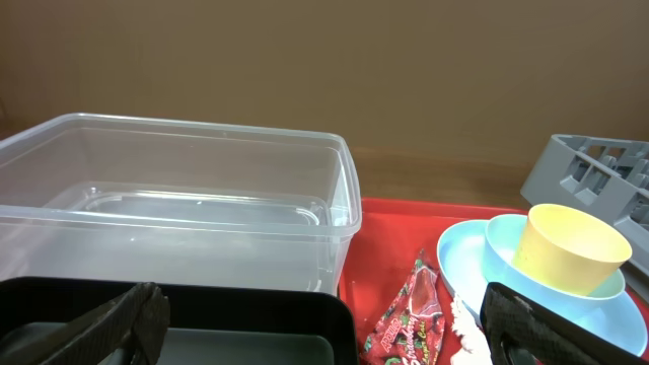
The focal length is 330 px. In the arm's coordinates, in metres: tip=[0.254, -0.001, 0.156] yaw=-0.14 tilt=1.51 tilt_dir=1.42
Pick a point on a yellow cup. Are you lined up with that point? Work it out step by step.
Yellow cup: pixel (573, 248)
Where the gripper would land if lowered vertically: below the image
Gap right in the image ≈ 0.225 m
Gap up in the image ≈ 0.150 m
Image right, in the arm's axes = (cos(yaw), sin(yaw)) = (cos(-0.14), sin(-0.14)) = (0.990, -0.140)
Image up, in the arm's axes = (-sin(yaw), cos(yaw)) = (0.140, 0.990)
Move = gap right × image right + gap up × image up = 0.225 × (0.990, -0.140) + 0.150 × (0.140, 0.990) = (0.244, 0.117) m
Target = tip + move = (0.254, -0.001) + (0.244, 0.117) = (0.498, 0.116) m
Distance to move = √(0.244² + 0.117²) = 0.271 m
Lined up (within 0.02 m)? 0.271 ≥ 0.02, so no
